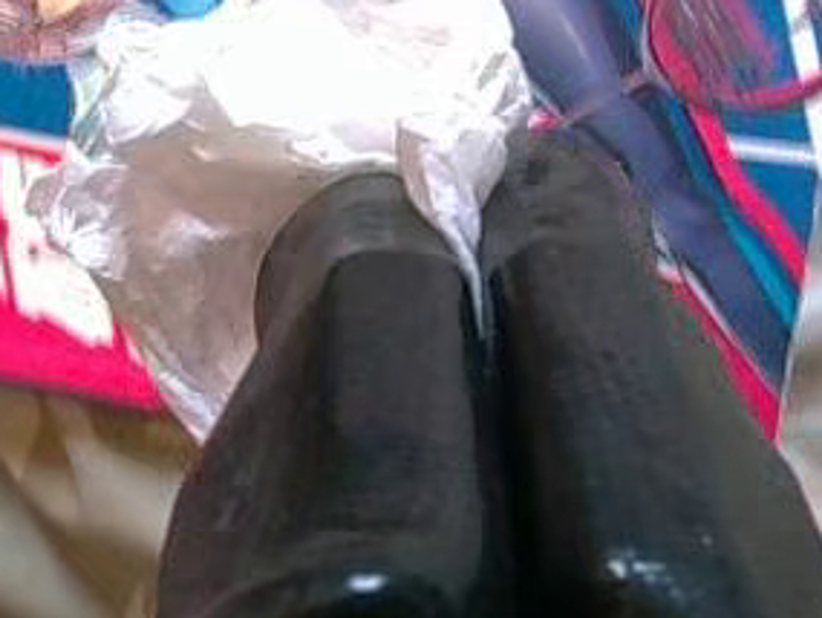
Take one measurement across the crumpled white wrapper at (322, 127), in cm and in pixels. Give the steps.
Actual size ≈ 4.8 cm
Edges: (91, 272), (505, 14)
Size in the image = √((505 − 91)² + (272 − 14)²) = 488 px
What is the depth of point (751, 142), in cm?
24.4
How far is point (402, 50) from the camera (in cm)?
10.2
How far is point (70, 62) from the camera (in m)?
0.26
